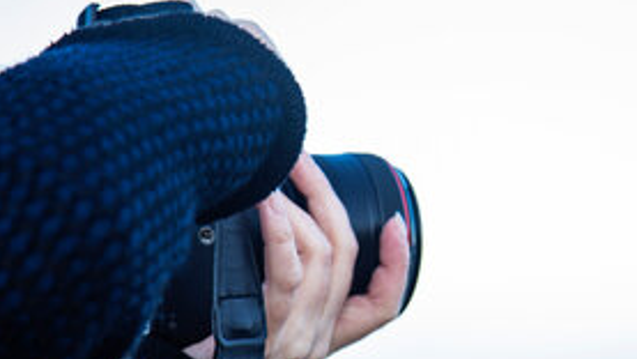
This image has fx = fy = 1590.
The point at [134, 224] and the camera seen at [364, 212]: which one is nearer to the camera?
point at [134, 224]
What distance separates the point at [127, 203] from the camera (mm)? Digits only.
600
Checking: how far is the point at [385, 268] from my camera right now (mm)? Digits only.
942
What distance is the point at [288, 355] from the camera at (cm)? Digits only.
91.2
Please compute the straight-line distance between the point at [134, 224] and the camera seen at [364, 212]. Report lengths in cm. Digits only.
33.0
